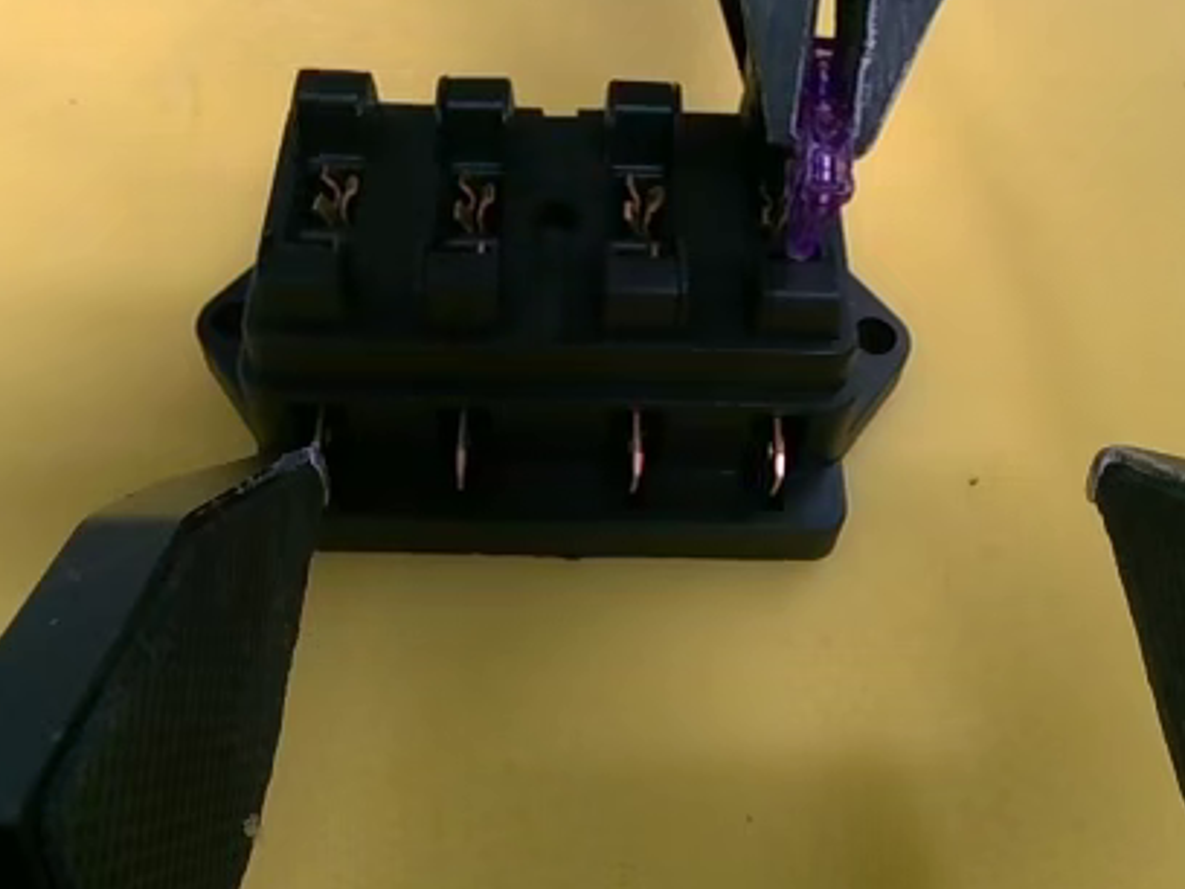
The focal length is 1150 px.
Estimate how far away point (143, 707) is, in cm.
6.6
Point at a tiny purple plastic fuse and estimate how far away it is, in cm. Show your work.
Position in the image: (820, 178)
Opposite edges: (816, 252), (828, 40)
Apparent span = √((828 - 816)² + (252 - 40)²) = 212 px
Physical span ≈ 2.0 cm
Distance = focal length · physical span / apparent span = 1150 · 2.0 / 212 = 10.8 cm
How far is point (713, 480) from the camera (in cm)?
11.7
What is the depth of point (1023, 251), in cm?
14.4
